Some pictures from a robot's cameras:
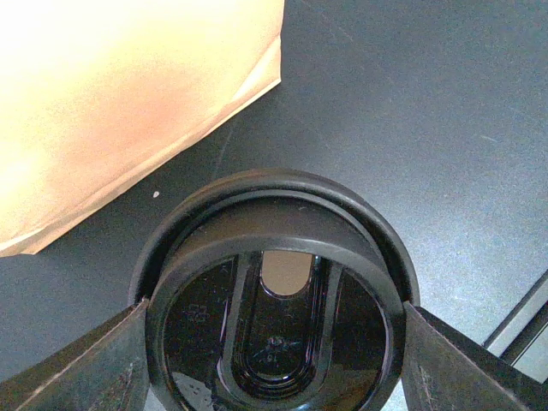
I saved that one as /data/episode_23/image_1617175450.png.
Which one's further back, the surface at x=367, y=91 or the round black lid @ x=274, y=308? the surface at x=367, y=91
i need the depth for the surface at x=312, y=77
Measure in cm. around 23.9cm
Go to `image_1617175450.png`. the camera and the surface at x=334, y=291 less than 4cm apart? no
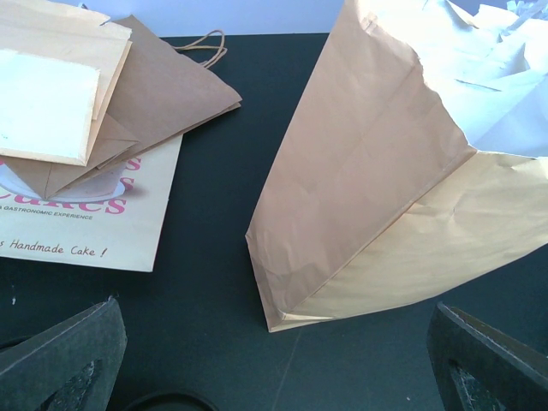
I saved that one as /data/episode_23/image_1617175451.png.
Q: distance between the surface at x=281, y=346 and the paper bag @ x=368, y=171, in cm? around 22.0cm
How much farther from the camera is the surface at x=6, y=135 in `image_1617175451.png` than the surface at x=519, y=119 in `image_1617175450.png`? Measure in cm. 8.6cm
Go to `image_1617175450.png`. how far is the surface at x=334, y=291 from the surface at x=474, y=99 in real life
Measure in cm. around 21.5cm
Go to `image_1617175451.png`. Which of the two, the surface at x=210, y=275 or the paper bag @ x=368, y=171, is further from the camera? the surface at x=210, y=275
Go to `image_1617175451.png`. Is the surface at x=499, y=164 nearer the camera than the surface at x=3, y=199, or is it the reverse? the surface at x=499, y=164
